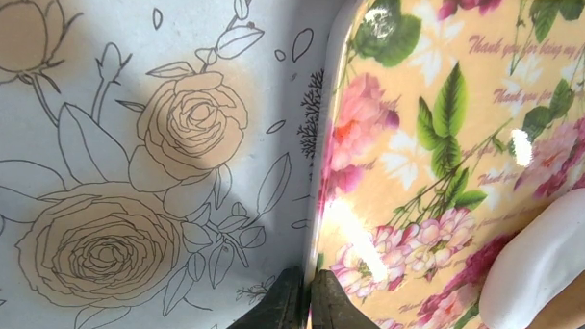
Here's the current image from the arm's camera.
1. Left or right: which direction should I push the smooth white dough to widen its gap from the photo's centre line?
Right
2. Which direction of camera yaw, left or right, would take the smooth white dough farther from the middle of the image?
Left
